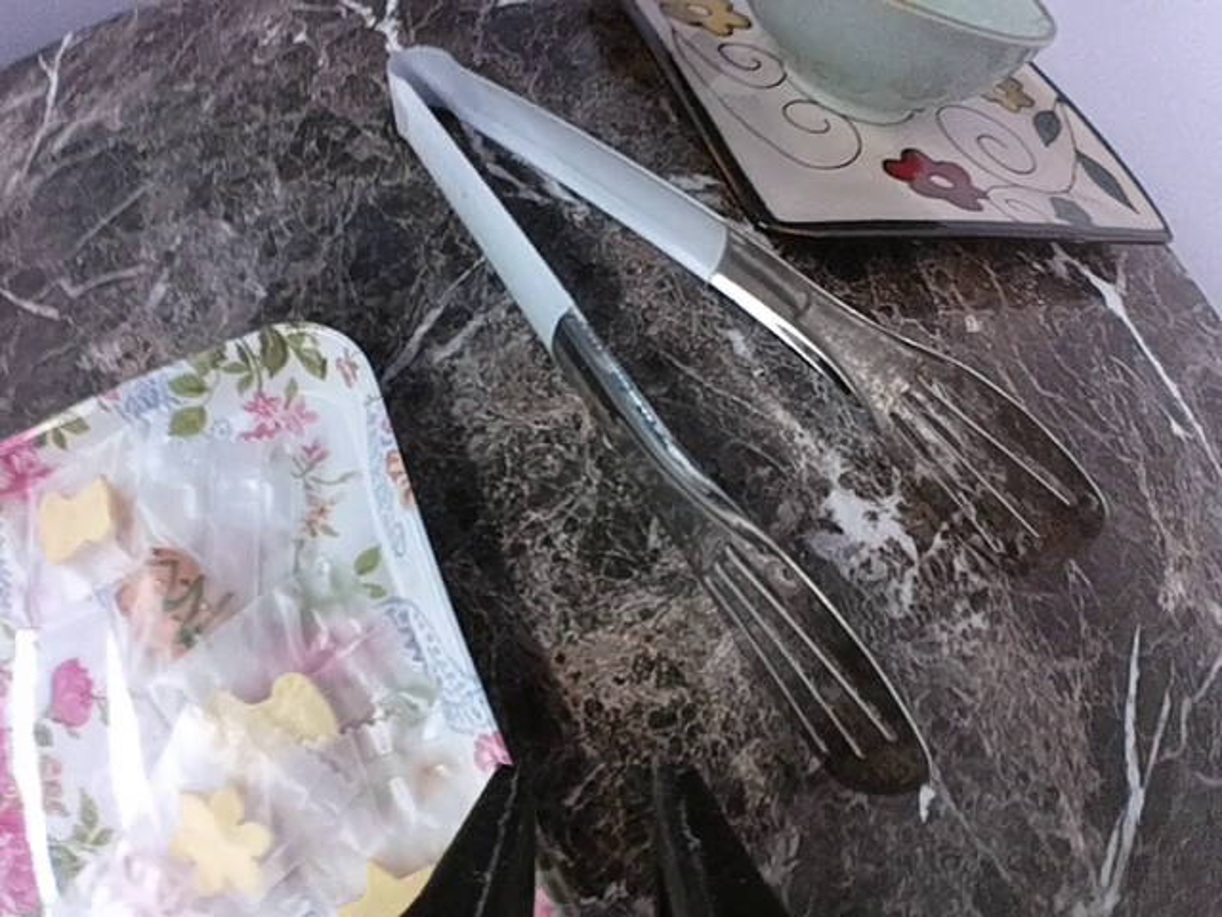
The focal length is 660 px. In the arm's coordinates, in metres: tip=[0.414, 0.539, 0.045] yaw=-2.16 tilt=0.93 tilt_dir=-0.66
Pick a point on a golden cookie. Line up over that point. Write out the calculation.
Golden cookie: at (379, 893)
Going straight down, the gripper lands at: (583, 789)
Offset right in the picture ≈ -0.039 m
Offset up in the picture ≈ -0.023 m
Picture right, in the arm's axes = (cos(yaw), sin(yaw)) = (cos(-2.16), sin(-2.16)) = (-0.556, -0.831)
Picture up, in the arm's axes = (-sin(yaw), cos(yaw)) = (0.831, -0.556)
Move = offset right × picture right + offset up × picture up = -0.039 × (-0.556, -0.831) + (-0.023) × (0.831, -0.556) = (0.003, 0.045) m
Target = tip + move = (0.414, 0.539) + (0.003, 0.045) = (0.417, 0.584) m
Distance to move = √(0.003² + 0.045²) = 0.045 m
Already lined up (within 0.02 m)? 0.045 ≥ 0.02, so no
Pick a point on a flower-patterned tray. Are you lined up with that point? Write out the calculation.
Flower-patterned tray: at (1007, 161)
Going straight down, the gripper lands at: (583, 789)
Offset right in the picture ≈ 0.163 m
Offset up in the picture ≈ 0.201 m
Picture right, in the arm's axes = (cos(yaw), sin(yaw)) = (cos(-2.16), sin(-2.16)) = (-0.556, -0.831)
Picture up, in the arm's axes = (-sin(yaw), cos(yaw)) = (0.831, -0.556)
Move = offset right × picture right + offset up × picture up = 0.163 × (-0.556, -0.831) + 0.201 × (0.831, -0.556) = (0.076, -0.247) m
Target = tip + move = (0.414, 0.539) + (0.076, -0.247) = (0.490, 0.292) m
Distance to move = √(0.076² + (-0.247)²) = 0.258 m
Lined up (within 0.02 m)? 0.258 ≥ 0.02, so no
